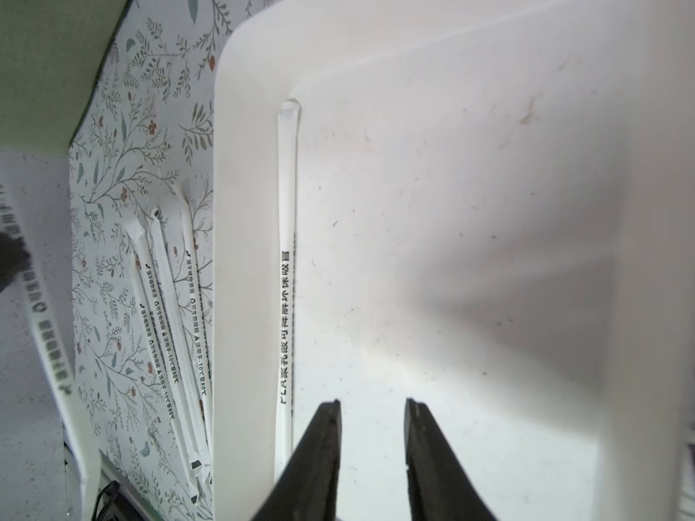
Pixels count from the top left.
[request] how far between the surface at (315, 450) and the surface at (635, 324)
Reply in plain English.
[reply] Straight-line distance, the surface at (315, 450) to the surface at (635, 324): 11.1 cm.
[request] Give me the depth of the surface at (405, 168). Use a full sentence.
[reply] The estimated depth of the surface at (405, 168) from the camera is 13.8 cm.
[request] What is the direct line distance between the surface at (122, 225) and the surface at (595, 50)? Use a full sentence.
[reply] From the surface at (122, 225) to the surface at (595, 50) it is 43.2 cm.
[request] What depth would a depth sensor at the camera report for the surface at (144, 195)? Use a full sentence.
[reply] The camera depth at the surface at (144, 195) is 31.8 cm.
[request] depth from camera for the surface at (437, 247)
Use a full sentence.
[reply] The camera is separated from the surface at (437, 247) by 13.1 cm.
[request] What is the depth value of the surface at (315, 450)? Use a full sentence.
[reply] The distance from the camera to the surface at (315, 450) comes out to 7.4 cm.
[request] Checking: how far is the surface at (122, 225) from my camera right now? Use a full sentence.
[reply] The camera depth at the surface at (122, 225) is 35.6 cm.
